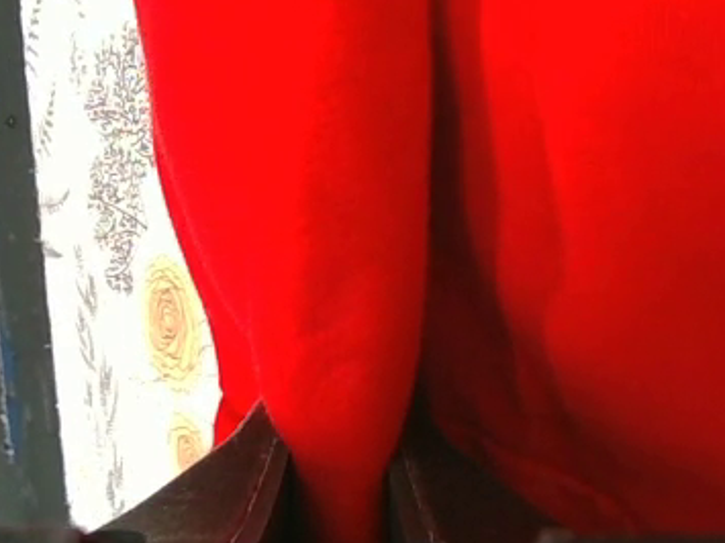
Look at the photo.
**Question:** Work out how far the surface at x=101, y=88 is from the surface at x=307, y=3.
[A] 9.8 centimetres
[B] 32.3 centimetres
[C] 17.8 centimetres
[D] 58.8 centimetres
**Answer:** [C]

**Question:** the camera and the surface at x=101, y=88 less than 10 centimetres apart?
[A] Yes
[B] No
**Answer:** [B]

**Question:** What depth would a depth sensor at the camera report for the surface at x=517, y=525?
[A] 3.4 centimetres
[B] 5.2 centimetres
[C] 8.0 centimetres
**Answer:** [C]

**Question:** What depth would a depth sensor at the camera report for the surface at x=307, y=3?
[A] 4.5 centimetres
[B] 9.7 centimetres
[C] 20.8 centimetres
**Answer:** [B]

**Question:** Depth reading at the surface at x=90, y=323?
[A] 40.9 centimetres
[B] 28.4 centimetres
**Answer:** [B]

